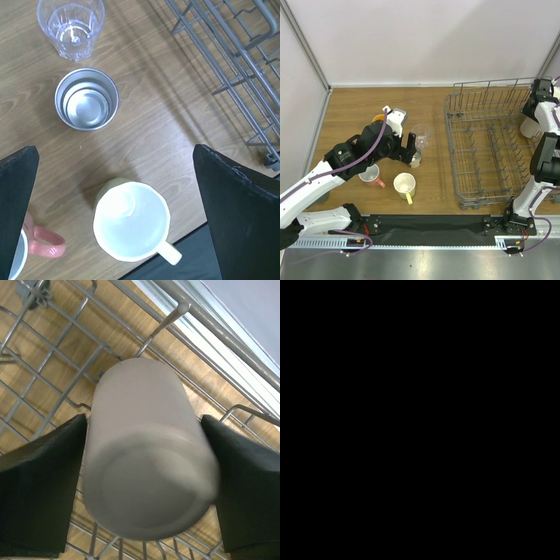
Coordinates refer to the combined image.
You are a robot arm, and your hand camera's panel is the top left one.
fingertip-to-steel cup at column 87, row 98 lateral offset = left by 4 cm
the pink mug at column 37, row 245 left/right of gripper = left
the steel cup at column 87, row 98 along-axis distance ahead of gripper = 20 cm
